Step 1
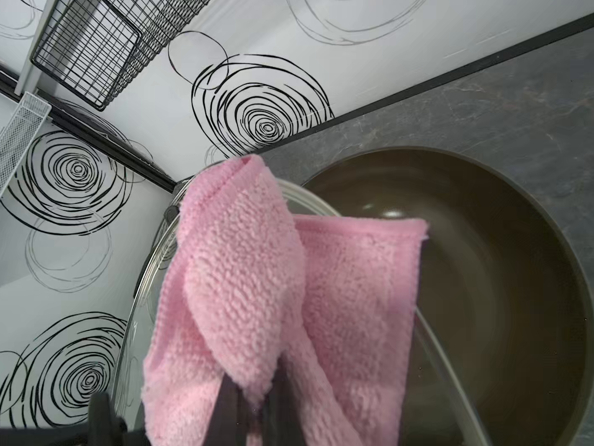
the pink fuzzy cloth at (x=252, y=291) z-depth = 8 centimeters
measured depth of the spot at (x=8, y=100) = 55 centimeters
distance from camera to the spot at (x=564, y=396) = 20 centimeters
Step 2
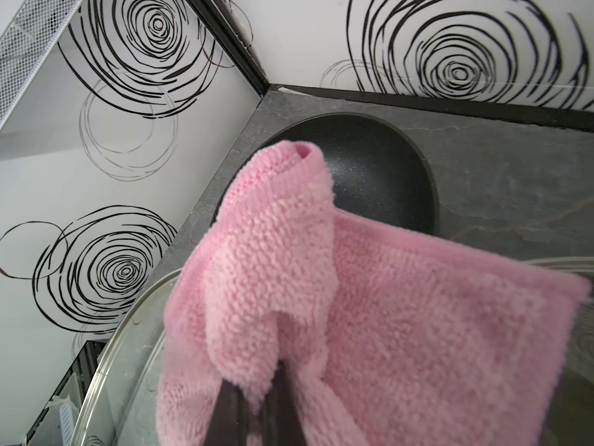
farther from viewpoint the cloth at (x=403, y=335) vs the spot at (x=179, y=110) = The spot at (x=179, y=110)
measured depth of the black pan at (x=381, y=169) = 38 centimeters
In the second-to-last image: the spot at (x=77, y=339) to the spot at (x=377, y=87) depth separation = 13 centimeters
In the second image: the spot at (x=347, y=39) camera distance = 46 centimeters
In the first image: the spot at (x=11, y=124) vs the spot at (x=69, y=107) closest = The spot at (x=11, y=124)
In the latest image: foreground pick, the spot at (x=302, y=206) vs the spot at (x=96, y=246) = The spot at (x=302, y=206)
